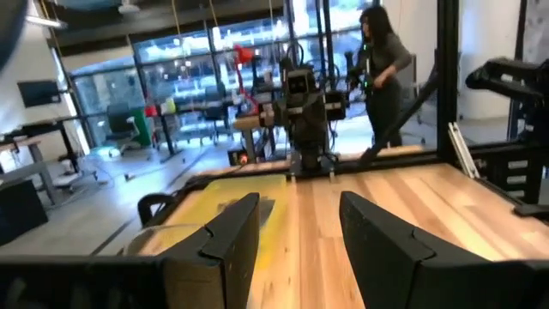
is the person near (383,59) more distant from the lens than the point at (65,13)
No.
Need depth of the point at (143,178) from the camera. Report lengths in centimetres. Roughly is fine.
370 centimetres.
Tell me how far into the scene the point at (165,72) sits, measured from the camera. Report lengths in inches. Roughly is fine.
175 inches.
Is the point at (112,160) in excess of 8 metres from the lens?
No.
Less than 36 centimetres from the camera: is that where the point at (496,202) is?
No.
